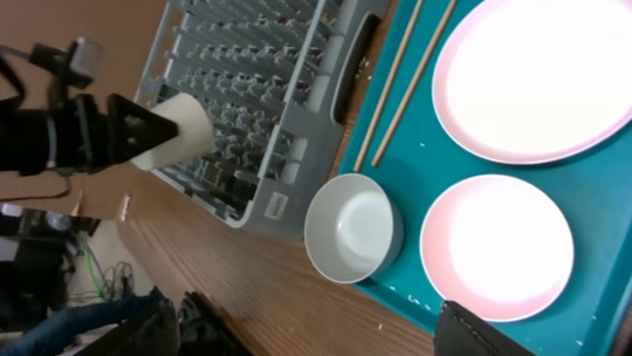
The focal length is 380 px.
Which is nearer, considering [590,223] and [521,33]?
[590,223]

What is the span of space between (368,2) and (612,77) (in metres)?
0.285

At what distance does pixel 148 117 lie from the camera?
0.381 metres

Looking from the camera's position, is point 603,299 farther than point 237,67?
No

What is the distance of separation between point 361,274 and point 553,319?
18.0 centimetres

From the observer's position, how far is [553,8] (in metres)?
0.361

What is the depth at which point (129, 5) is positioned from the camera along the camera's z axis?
0.825 m

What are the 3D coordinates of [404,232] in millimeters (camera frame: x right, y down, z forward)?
(97, 60, 421)

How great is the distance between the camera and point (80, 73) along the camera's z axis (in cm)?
36.6

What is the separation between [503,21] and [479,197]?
18.5 centimetres

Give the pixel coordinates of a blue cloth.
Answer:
[62, 341]

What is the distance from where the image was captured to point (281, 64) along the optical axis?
59.2 cm

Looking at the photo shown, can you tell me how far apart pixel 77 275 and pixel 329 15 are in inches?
124.43

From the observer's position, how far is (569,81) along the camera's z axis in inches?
13.53

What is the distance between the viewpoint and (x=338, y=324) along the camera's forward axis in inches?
17.87

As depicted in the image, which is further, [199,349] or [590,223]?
[199,349]

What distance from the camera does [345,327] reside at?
447 mm

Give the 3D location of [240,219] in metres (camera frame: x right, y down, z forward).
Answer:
(-0.091, 0.050, 0.457)
